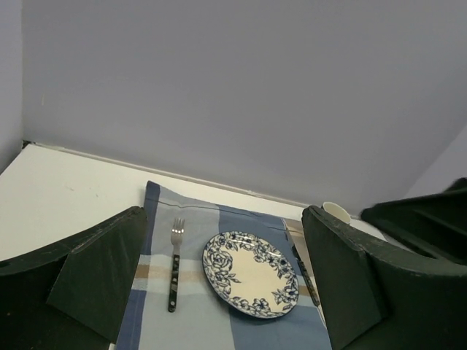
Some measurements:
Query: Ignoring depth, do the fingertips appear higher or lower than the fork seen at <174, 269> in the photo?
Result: higher
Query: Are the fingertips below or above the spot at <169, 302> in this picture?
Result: above
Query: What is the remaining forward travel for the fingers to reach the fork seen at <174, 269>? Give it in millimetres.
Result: 123
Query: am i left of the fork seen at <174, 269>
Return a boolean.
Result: false
